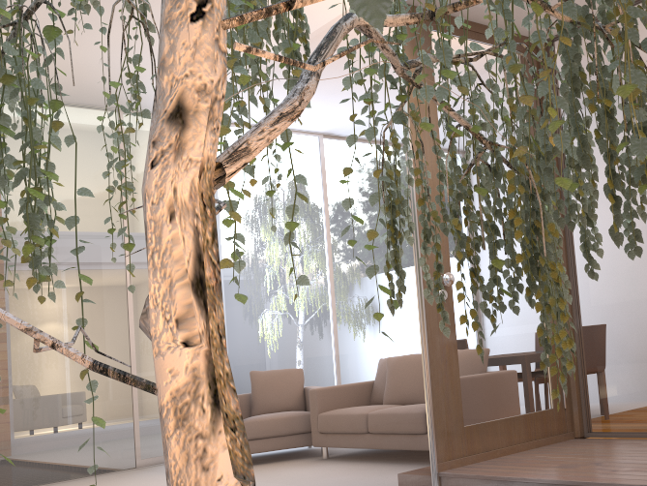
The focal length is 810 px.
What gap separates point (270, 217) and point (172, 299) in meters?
2.80

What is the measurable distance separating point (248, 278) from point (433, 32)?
70.8 inches

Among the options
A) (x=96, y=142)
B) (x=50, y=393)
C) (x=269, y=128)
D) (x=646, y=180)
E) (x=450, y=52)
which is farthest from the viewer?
(x=96, y=142)

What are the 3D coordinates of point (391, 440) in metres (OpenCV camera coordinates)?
(0.34, 0.96, 3.91)

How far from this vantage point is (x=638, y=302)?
170 inches

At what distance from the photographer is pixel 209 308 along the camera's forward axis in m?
0.97

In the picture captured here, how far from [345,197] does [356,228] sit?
162 millimetres

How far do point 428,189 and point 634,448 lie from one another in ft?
8.71

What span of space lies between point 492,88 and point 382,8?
1.27m

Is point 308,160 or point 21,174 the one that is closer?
point 21,174

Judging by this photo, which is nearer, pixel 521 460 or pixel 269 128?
pixel 269 128

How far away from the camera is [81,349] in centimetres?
324

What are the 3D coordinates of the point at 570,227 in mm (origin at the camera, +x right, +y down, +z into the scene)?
(552, -36, 1774)

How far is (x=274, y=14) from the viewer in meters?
1.03

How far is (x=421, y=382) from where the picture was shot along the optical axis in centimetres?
407

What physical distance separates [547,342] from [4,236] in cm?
123

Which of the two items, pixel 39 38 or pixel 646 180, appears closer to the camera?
pixel 646 180

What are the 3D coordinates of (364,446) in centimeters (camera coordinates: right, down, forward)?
(21, 96, 383)

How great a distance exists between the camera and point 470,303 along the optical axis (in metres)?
4.34

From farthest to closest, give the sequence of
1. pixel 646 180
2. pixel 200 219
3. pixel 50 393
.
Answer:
pixel 50 393 > pixel 646 180 > pixel 200 219

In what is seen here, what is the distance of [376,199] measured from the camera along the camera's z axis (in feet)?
5.60

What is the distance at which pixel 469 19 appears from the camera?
4.63 m

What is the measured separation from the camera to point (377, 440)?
153 inches
